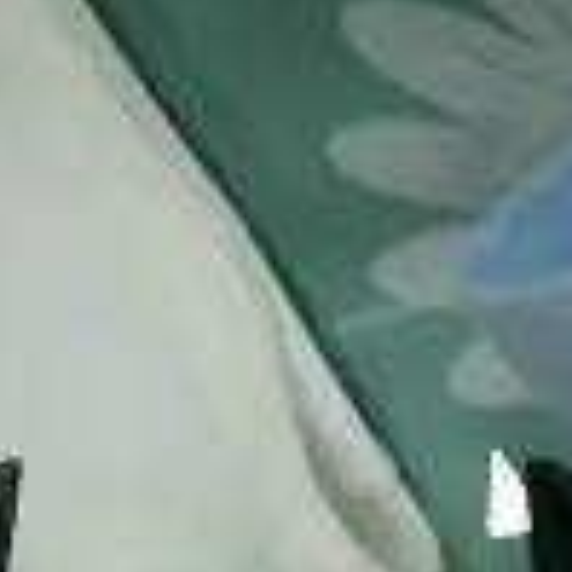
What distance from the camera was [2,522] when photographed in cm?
18.5

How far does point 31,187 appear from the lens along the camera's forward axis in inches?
9.45

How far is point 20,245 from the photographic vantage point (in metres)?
0.247

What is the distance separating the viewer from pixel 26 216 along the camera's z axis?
0.799 feet

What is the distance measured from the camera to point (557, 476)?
189 mm

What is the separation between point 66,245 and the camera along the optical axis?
24.3 cm
